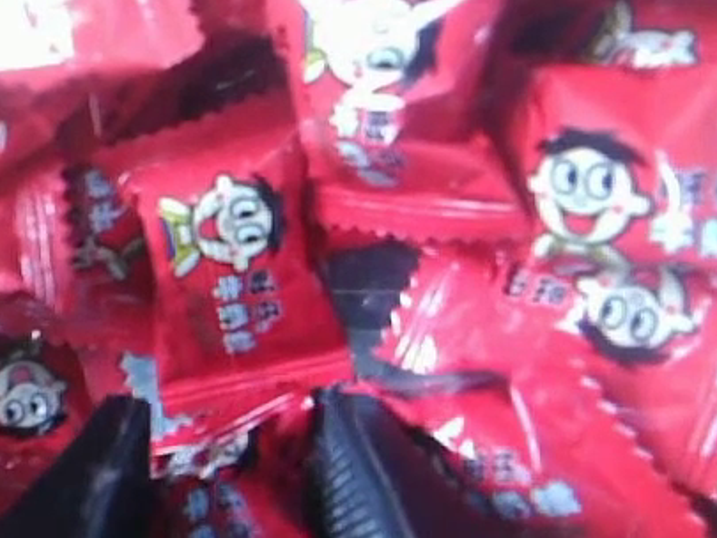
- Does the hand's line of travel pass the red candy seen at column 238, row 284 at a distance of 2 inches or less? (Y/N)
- Y
